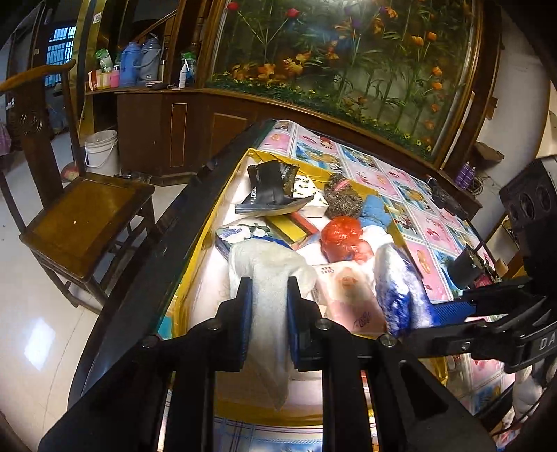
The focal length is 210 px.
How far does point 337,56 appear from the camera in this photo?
3.071 ft

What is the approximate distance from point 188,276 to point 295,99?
1.347 m

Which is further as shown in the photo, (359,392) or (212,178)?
(212,178)

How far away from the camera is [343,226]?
230 millimetres

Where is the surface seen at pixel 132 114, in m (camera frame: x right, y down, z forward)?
(-0.919, -0.774, 1.093)

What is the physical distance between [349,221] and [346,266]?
64mm

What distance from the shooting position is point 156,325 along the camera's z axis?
134 mm

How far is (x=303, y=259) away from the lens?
14.2 cm

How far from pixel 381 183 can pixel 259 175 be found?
39.0 cm

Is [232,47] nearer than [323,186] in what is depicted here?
No

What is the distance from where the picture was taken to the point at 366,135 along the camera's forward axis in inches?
45.90

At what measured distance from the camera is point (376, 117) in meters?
1.158

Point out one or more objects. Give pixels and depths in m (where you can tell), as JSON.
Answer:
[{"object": "dark pouch", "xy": [272, 188], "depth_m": 0.216}, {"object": "blue cloth", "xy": [374, 210], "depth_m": 0.268}, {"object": "red bag", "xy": [343, 238], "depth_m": 0.218}, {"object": "wooden chair", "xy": [84, 216], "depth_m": 0.484}, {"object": "yellow tray", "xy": [223, 195]}, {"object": "white cloth", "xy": [268, 268]}]

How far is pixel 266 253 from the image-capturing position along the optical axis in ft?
0.480

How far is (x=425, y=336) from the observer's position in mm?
79

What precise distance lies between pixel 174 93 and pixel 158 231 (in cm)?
128.4

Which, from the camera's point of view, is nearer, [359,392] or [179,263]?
[359,392]

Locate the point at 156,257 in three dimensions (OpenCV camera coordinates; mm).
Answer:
(-106, 28, 185)
